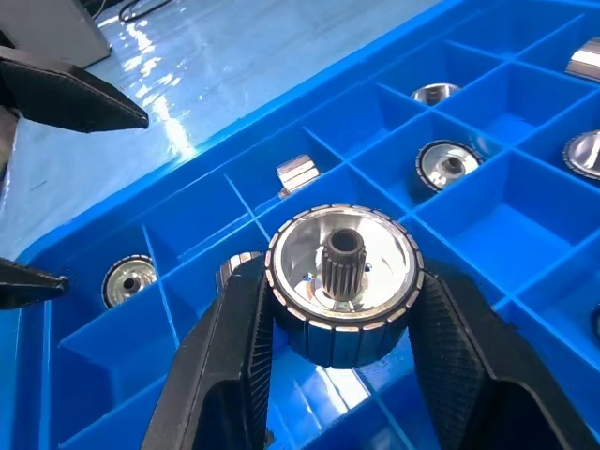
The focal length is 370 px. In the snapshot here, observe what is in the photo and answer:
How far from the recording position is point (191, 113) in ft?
1.188

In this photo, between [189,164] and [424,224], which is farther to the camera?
[189,164]

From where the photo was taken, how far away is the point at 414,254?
8.5 centimetres

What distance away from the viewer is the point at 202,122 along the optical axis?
13.59 inches

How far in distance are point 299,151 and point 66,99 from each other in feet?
0.382

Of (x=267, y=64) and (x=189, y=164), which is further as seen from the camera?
(x=267, y=64)

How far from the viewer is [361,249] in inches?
2.94

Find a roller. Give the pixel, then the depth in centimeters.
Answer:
(341,282), 7.6 centimeters

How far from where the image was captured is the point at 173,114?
0.371 meters

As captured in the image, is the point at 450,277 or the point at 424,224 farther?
the point at 424,224

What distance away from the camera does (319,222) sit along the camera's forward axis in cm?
9.0

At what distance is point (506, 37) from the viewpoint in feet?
0.732

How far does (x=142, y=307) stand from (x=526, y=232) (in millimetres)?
182

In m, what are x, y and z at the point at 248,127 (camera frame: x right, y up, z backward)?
(-0.024, 0.051, -0.194)

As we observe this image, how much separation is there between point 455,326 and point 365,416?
0.068m

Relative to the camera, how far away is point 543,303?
141mm

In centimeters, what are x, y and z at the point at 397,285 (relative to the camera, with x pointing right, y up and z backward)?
(2.2, -1.3, -7.9)

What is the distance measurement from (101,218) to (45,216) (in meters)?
0.183
